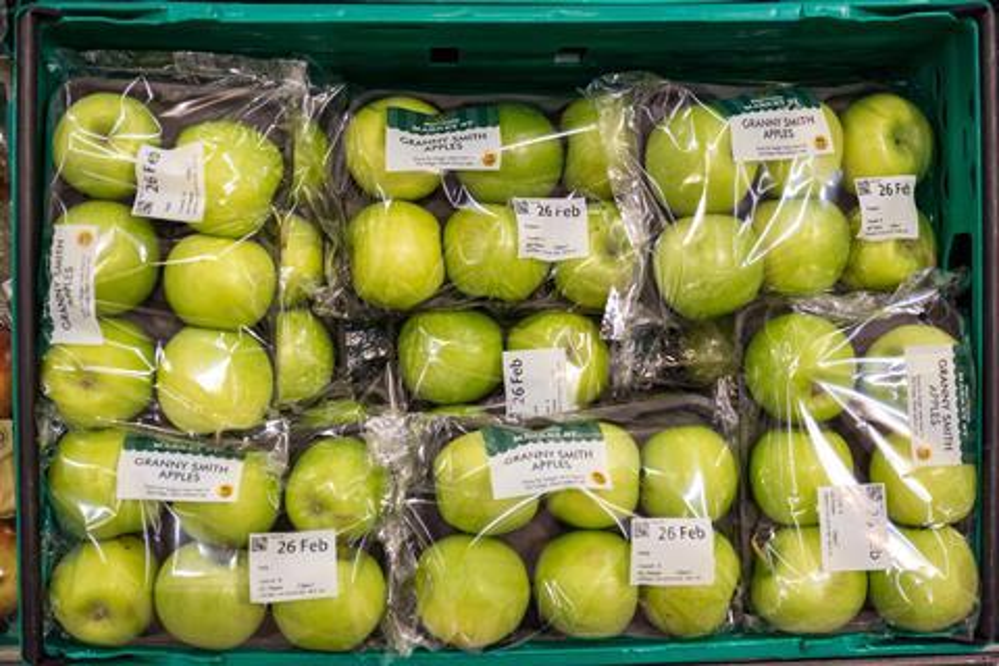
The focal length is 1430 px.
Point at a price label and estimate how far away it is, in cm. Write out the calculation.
Pixel: (292, 567)
Opposite edges: (250, 573), (336, 560)
Apparent size = √((336 - 250)² + (573 - 560)²) = 87 px
Actual size ≈ 5.4 cm
Depth = focal length × actual size / apparent size = 1430 × 5.4 / 87 = 88.8 cm
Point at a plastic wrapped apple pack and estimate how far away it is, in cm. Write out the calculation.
Pixel: (862, 465)
Opposite edges: (854, 298), (866, 627)
Apparent size = √((866 - 854)² + (627 - 298)²) = 329 px
Actual size ≈ 21.5 cm
Depth = focal length × actual size / apparent size = 1430 × 21.5 / 329 = 93.4 cm
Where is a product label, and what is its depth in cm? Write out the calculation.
Pixel: (177, 473)
Opposite edges: (119, 467), (240, 477)
Apparent size = √((240 - 119)² + (477 - 467)²) = 121 px
Actual size ≈ 7.6 cm
Depth = focal length × actual size / apparent size = 1430 × 7.6 / 121 = 89.8 cm
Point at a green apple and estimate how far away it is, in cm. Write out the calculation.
Pixel: (471, 590)
Opposite edges: (417, 573), (525, 608)
Apparent size = √((525 - 417)² + (608 - 573)²) = 114 px
Actual size ≈ 7.2 cm
Depth = focal length × actual size / apparent size = 1430 × 7.2 / 114 = 90.3 cm
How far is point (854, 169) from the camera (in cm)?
97.6
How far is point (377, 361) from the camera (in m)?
1.01
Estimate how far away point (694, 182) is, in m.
0.95
